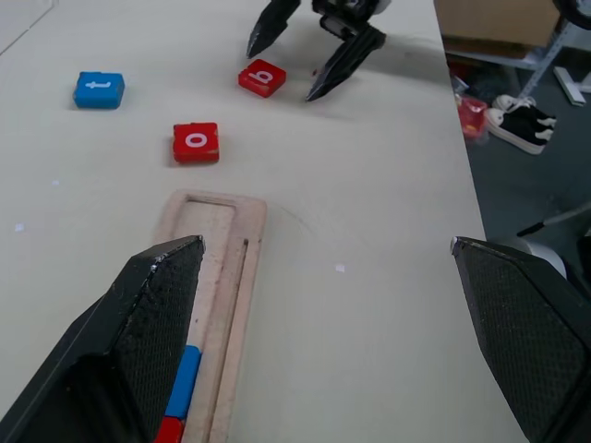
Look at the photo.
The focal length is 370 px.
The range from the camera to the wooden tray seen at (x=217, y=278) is 20.0cm.
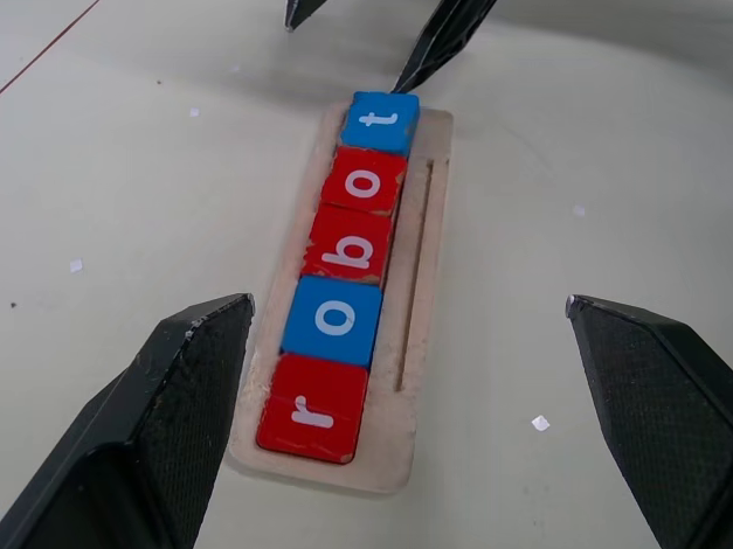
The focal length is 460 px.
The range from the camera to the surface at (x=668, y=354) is 7.1cm.
